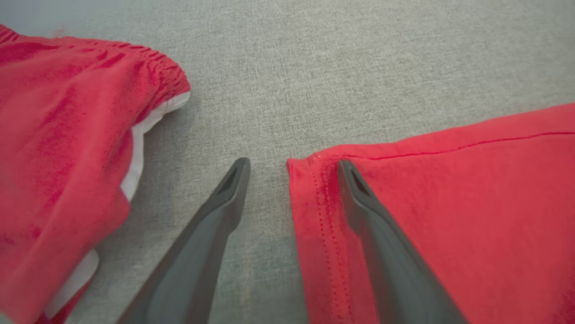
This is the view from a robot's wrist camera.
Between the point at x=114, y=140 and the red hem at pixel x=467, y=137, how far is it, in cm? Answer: 15.5 cm
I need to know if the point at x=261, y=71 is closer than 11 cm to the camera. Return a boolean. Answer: false
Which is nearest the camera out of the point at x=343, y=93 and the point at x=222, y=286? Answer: the point at x=222, y=286
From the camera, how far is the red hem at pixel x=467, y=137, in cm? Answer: 10.9 cm
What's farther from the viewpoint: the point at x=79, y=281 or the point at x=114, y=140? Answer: the point at x=79, y=281
